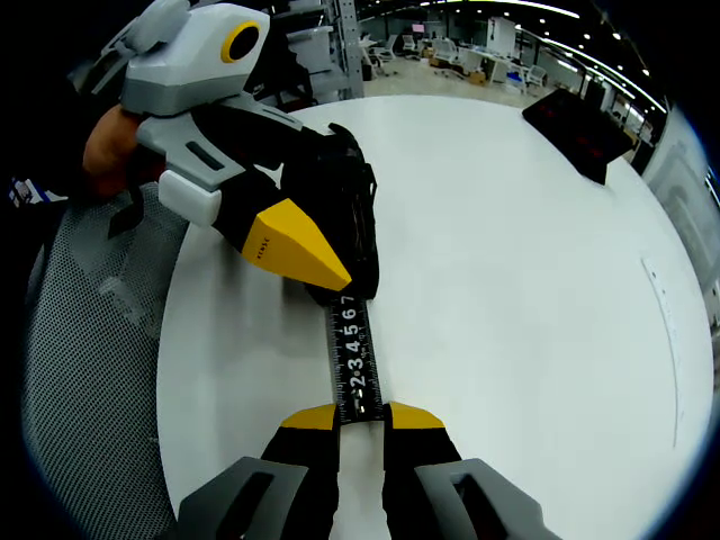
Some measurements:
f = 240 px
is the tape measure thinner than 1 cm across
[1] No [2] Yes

1

